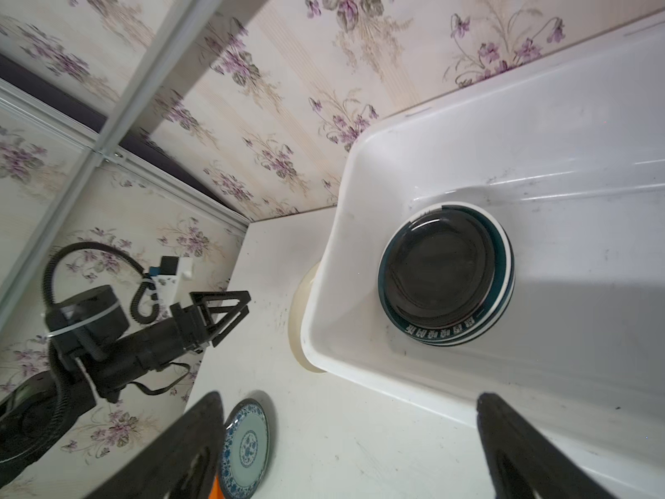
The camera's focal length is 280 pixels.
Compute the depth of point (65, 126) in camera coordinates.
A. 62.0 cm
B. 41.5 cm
A
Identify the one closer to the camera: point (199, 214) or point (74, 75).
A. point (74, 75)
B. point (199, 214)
A
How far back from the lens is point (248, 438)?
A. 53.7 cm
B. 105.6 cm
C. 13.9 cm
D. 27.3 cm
A
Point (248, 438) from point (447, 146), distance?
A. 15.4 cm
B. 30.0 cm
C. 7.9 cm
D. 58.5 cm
D
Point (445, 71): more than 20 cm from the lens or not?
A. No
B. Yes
B
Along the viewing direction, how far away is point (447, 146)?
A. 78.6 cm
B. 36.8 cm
B
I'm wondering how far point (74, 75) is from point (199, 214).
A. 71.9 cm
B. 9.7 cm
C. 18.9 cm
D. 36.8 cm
D
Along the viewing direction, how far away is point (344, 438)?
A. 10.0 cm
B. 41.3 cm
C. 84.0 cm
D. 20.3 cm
B
